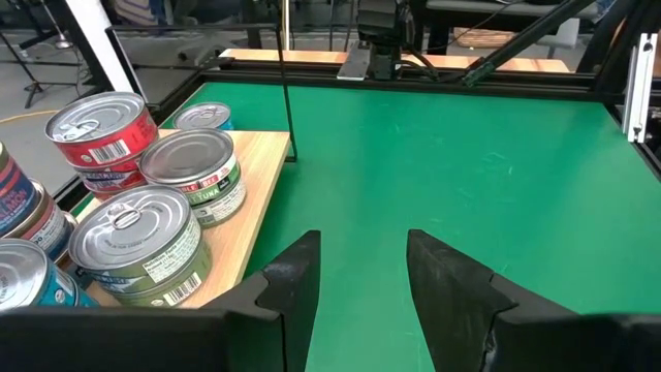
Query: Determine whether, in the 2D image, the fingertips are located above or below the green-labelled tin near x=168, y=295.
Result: In the 2D image, the fingertips are above the green-labelled tin near x=168, y=295.
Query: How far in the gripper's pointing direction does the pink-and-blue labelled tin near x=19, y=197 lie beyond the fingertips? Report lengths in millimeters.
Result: 119 mm more.
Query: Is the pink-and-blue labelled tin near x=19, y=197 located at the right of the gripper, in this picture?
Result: No.
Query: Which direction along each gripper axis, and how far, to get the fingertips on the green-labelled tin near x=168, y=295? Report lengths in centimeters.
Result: Move the gripper 13.6 cm to the left, 10.6 cm down and 11.3 cm forward.
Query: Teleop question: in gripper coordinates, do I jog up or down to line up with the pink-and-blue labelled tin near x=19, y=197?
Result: The gripper should go down.
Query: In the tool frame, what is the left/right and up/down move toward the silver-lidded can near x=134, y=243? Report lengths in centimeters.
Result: The alignment correction needed for the silver-lidded can near x=134, y=243 in the gripper's frame is 15.2 cm to the left and 6.2 cm down.
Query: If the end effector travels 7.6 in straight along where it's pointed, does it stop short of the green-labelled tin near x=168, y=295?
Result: No.
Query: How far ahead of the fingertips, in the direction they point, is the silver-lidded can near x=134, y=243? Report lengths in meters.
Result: Something like 0.112 m.
